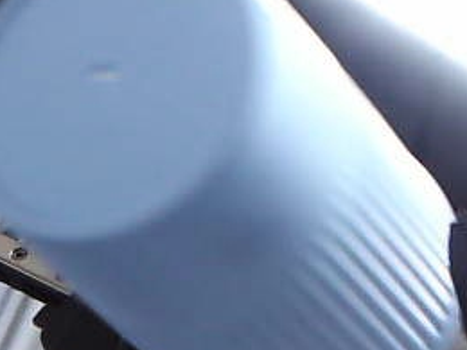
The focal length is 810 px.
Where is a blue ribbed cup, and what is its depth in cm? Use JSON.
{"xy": [167, 131], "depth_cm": 14.6}
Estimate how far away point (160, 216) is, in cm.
14.0
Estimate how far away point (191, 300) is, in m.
0.15
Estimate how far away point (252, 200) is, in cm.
14.2
